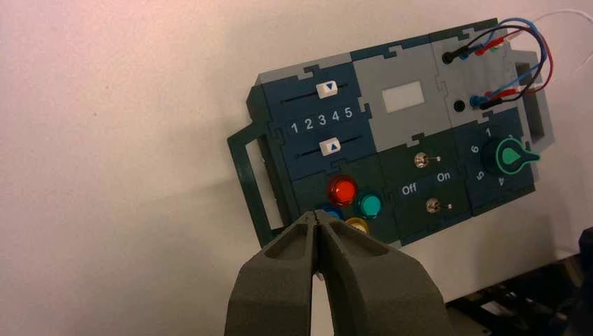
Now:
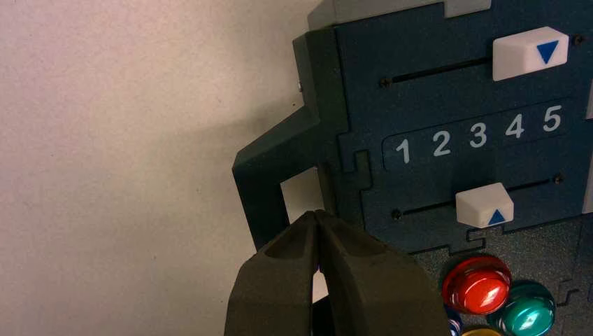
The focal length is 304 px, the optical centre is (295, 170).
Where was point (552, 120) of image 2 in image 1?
[348, 112]
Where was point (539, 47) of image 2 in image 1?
[327, 85]
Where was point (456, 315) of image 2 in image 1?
[338, 208]
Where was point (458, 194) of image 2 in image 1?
[320, 143]
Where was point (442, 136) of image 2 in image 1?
[308, 121]
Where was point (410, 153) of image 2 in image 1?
[297, 128]
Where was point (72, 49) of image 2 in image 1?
[142, 113]
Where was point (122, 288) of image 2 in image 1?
[148, 261]
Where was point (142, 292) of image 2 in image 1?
[161, 264]
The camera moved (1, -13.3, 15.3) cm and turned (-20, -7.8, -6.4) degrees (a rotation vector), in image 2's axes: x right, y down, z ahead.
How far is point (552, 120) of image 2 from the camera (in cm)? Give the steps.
Match in image 1: (348, 112)
Lens distortion: small
Corrected for the turn = (348, 112) rotated by (20, 7.8, 6.4) degrees = (417, -6)
Parallax in x = 417 - 552 = -135 px
Pixels from centre = 417 - 295 = 122 px
Depth = (focal length · move right - pixels from centre · move ahead) / parallax = (304 · 1 - 122 · 15.3) / (-135) = (304 - 1866.6) / (-135) = -1562.6 / (-135) = 11.6 cm
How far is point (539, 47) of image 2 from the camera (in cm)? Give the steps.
Match in image 1: (327, 85)
Lens distortion: small
Corrected for the turn = (327, 85) rotated by (20, 7.8, 6.4) degrees = (398, -45)
Parallax in x = 398 - 539 = -141 px
Pixels from centre = 398 - 295 = 103 px
Depth = (focal length · move right - pixels from centre · move ahead) / parallax = (304 · 1 - 103 · 15.3) / (-141) = (304 - 1575.9) / (-141) = -1271.9 / (-141) = 9.0 cm
